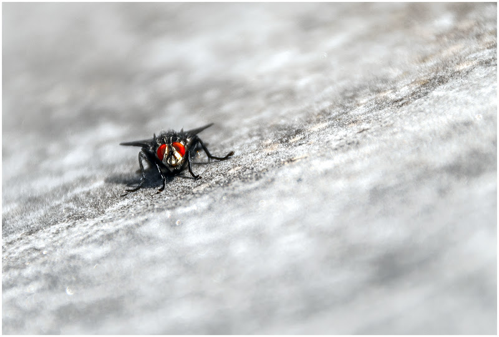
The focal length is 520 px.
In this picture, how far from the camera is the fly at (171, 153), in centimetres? approx. 5.5cm
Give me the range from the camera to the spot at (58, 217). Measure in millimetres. approx. 54mm
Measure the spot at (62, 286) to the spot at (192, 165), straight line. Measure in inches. approx. 0.7in
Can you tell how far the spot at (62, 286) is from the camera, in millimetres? approx. 47mm
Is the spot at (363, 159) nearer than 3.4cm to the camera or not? no
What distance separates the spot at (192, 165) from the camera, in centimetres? approx. 5.8cm
